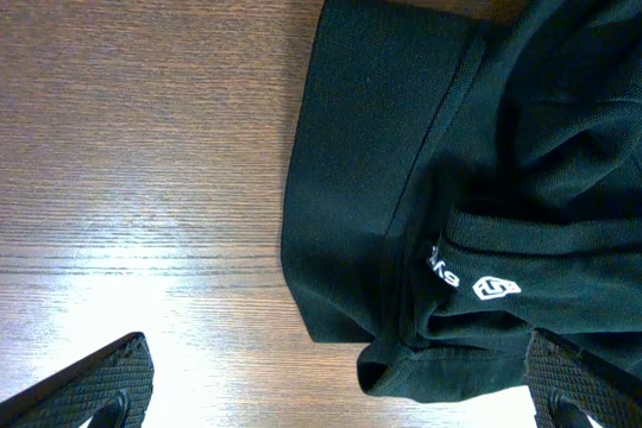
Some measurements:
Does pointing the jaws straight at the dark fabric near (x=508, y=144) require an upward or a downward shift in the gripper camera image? up
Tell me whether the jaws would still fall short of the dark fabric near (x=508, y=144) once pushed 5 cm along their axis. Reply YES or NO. YES
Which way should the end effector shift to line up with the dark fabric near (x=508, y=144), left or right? right
